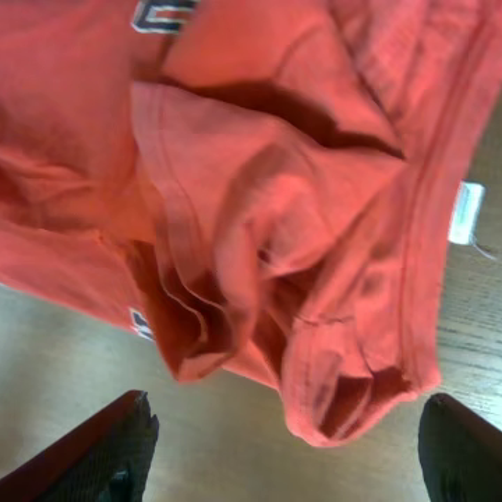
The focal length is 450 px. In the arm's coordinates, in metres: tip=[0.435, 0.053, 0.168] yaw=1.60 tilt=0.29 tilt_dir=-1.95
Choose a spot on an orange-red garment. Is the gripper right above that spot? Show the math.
Orange-red garment: at (193, 168)
Going straight down, the gripper lands at: (365, 229)
Offset right in the image ≈ -0.091 m
Offset up in the image ≈ 0.030 m
Image right, in the arm's axes = (cos(yaw), sin(yaw)) = (cos(1.60), sin(1.60)) = (-0.029, 1.000)
Image up, in the arm's axes = (-sin(yaw), cos(yaw)) = (-1.000, -0.029)
Move = offset right × image right + offset up × image up = -0.091 × (-0.029, 1.000) + 0.030 × (-1.000, -0.029) = (-0.027, -0.092) m
New position = tip + move = (0.435, 0.053) + (-0.027, -0.092) = (0.408, -0.039) m
Length of the move = √((-0.027)² + (-0.092)²) = 0.096 m
Lined up (within 0.02 m)? 0.096 ≥ 0.02, so no
